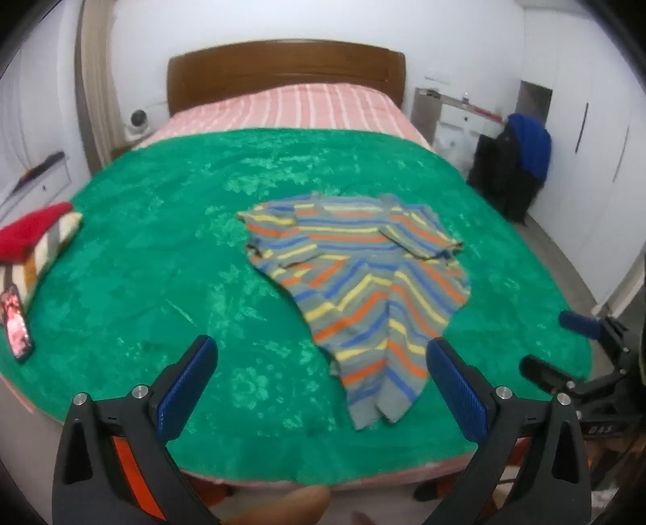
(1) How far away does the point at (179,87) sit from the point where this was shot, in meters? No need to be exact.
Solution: 1.5
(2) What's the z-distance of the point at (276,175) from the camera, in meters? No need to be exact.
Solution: 0.7
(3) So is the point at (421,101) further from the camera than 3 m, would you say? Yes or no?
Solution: no
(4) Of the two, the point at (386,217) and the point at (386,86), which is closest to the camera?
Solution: point at (386,217)
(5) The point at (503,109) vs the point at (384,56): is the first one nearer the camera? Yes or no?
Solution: no
